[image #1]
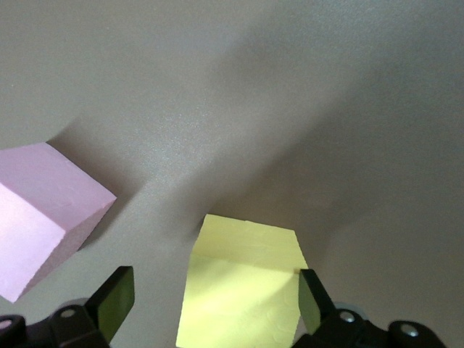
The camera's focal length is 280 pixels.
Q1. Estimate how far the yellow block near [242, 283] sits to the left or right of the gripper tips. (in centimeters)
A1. 1.5 cm right

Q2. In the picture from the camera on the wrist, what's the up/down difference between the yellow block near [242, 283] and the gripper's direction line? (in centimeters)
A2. 0.9 cm up

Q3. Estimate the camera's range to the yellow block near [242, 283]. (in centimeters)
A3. ~14.4 cm

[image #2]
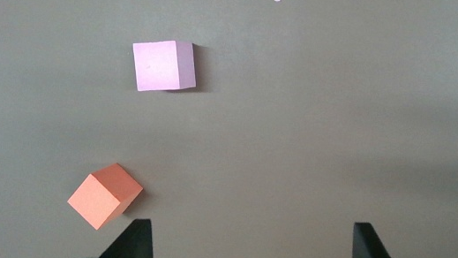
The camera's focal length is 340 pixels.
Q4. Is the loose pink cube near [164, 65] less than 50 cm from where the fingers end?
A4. yes

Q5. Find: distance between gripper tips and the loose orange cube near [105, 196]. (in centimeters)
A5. ~38.8 cm

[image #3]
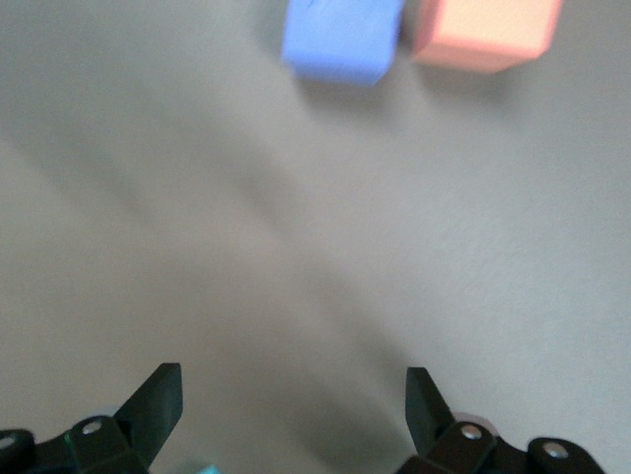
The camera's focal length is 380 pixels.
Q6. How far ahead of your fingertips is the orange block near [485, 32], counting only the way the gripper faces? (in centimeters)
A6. ~5.4 cm

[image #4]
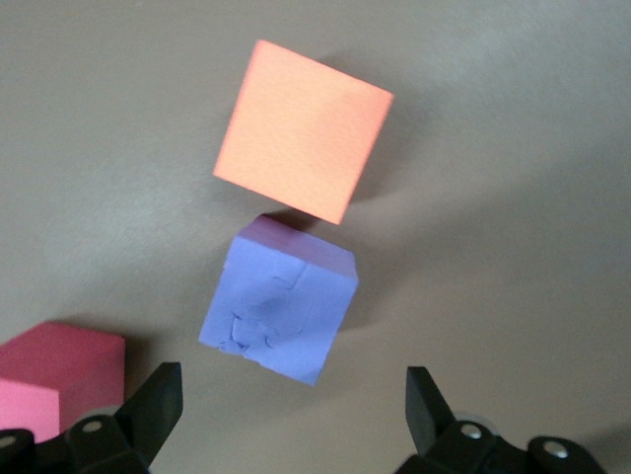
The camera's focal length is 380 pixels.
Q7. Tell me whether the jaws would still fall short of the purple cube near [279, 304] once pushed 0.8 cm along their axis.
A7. yes

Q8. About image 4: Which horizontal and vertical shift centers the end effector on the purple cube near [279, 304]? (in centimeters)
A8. 0.8 cm left, 3.1 cm up

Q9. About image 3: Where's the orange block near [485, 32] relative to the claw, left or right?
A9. right

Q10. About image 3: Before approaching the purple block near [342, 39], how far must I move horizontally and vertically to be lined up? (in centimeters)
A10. 2.3 cm right, 16.7 cm up

